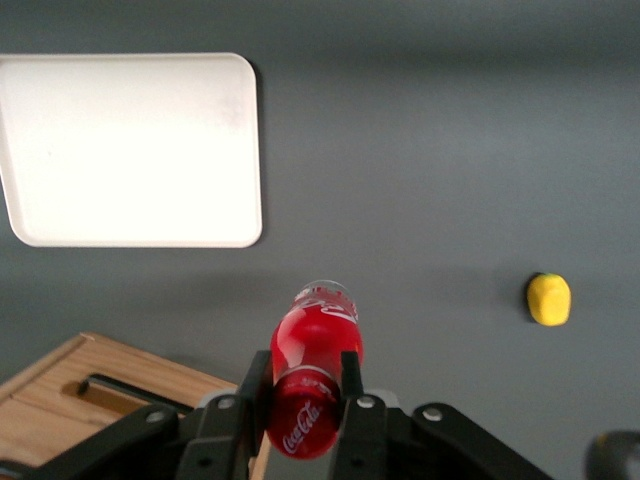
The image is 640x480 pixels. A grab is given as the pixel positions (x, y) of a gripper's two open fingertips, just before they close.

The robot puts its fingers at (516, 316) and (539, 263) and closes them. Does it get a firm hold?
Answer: No

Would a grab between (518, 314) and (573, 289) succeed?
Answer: Yes

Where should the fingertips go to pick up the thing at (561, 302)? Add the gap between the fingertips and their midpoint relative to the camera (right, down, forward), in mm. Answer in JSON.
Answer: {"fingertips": [[533, 321], [555, 268]], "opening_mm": 88, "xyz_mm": [331, 83, 576]}

